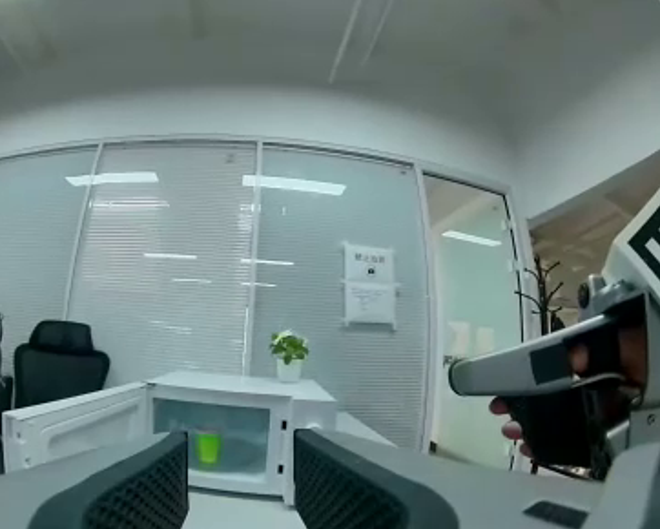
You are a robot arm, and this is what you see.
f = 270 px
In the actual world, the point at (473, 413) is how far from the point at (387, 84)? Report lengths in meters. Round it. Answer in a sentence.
A straight line from the point at (473, 413) to the point at (387, 84) would be 2.74 meters long.
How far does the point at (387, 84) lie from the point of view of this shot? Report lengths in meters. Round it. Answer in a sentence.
From where the picture was taken, the point at (387, 84) is about 2.37 meters away.
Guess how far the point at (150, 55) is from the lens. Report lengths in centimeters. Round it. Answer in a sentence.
The distance from the camera to the point at (150, 55) is 174 centimeters.
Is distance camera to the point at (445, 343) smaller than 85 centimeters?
Nope
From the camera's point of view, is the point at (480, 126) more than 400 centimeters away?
Nope
